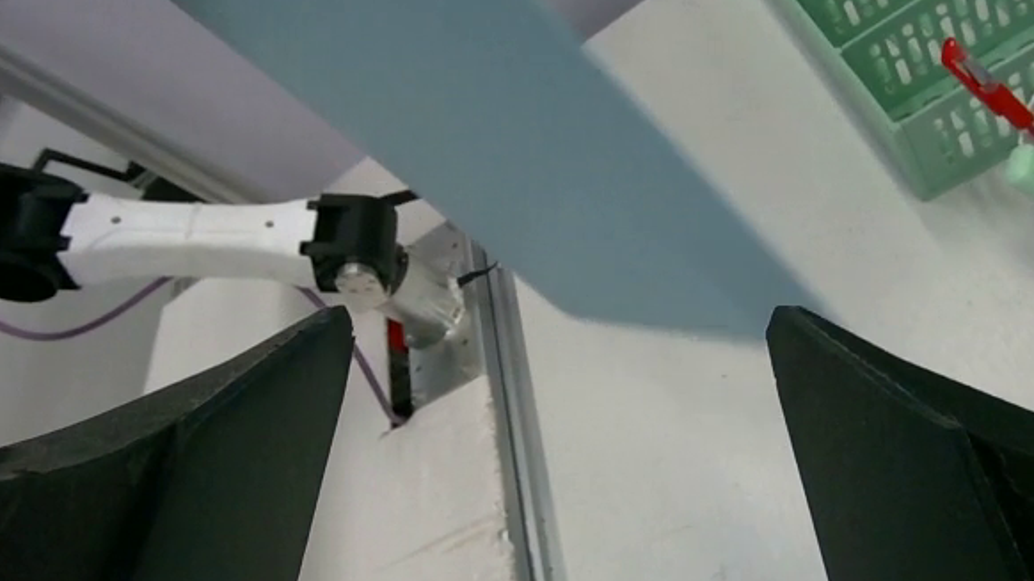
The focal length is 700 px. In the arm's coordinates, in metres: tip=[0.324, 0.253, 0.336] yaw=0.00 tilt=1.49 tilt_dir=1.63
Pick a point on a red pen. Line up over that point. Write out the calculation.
Red pen: pixel (958, 61)
Going straight down, the gripper lands at: (910, 566)
Offset right in the image: about 0.110 m
Offset up in the image: about 0.198 m
Image right, in the arm's axes = (cos(yaw), sin(yaw)) = (cos(0.00), sin(0.00)) = (1.000, 0.000)
Image up, in the arm's axes = (-sin(yaw), cos(yaw)) = (0.000, 1.000)
Move = offset right * image right + offset up * image up = 0.110 * (1.000, 0.000) + 0.198 * (0.000, 1.000) = (0.110, 0.198) m
Goal = tip + move = (0.324, 0.253) + (0.110, 0.198) = (0.434, 0.451) m
Distance to move = sqrt(0.110^2 + 0.198^2) = 0.227 m
Lined up before the move (within 0.02 m)? 0.227 >= 0.02, so no
